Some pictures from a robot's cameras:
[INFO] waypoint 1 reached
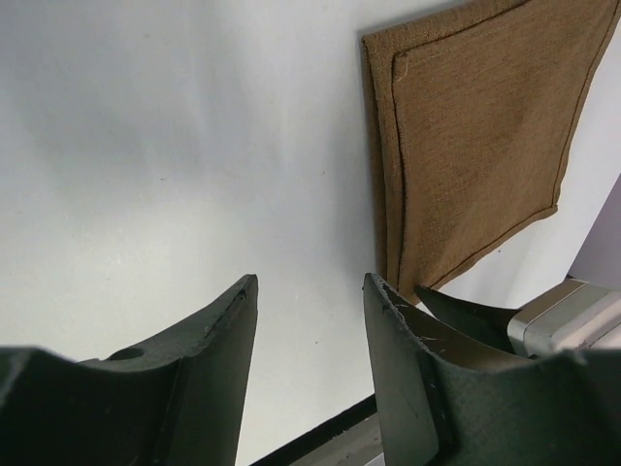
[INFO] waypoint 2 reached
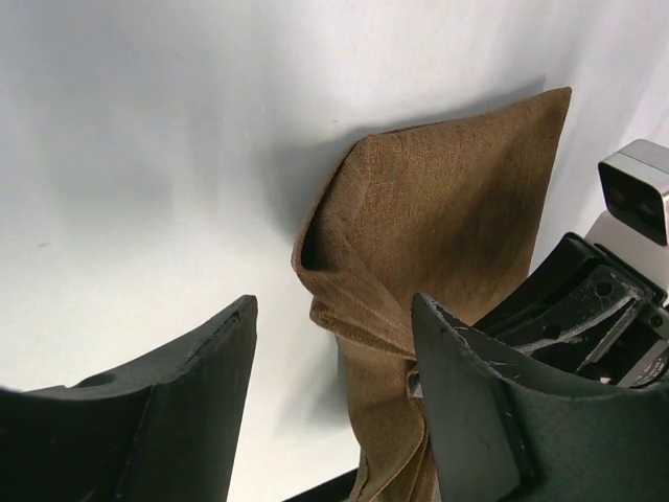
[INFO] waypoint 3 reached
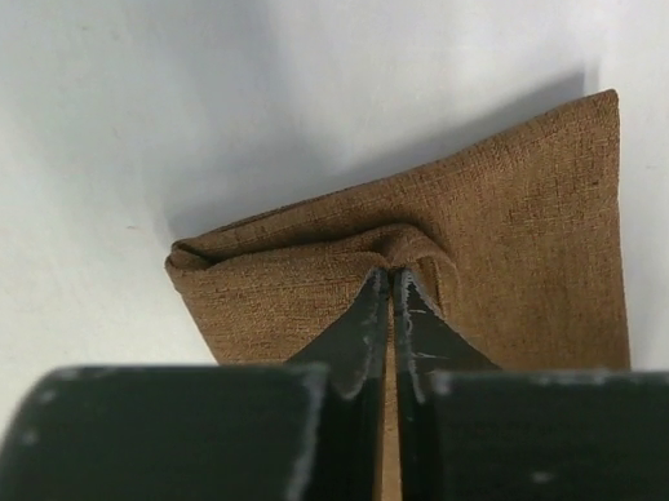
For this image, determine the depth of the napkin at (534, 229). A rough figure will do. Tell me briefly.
About 17 centimetres.
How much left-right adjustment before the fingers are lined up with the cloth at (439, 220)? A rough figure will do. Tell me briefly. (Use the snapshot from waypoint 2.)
Maybe 7 centimetres to the right.
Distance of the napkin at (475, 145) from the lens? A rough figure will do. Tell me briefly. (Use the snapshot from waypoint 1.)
It's roughly 28 centimetres from the lens.
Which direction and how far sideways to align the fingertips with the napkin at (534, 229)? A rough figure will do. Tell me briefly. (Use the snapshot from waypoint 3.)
Should be 5 centimetres to the right.
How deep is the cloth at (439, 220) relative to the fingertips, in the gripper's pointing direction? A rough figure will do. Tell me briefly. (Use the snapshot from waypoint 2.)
Around 10 centimetres forward.
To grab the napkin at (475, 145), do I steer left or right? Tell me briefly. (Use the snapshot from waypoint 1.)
right
